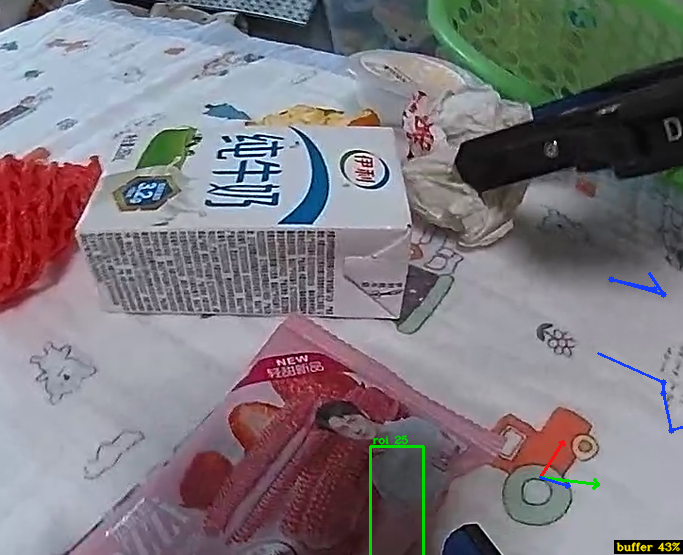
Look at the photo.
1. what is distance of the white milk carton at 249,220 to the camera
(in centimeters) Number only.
17.5
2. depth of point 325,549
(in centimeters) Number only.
11.9
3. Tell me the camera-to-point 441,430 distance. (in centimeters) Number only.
15.1
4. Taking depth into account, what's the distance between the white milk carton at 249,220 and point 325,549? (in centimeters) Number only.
9.9
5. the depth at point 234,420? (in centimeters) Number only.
14.5
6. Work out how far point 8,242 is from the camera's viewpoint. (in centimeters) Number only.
18.3
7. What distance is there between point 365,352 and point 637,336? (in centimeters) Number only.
10.9
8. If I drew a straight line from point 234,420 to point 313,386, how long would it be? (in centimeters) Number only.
2.5
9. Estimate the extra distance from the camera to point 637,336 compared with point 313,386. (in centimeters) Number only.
4.7
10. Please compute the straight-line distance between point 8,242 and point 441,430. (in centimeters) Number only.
15.8
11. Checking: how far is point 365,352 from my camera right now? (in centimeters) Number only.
19.4
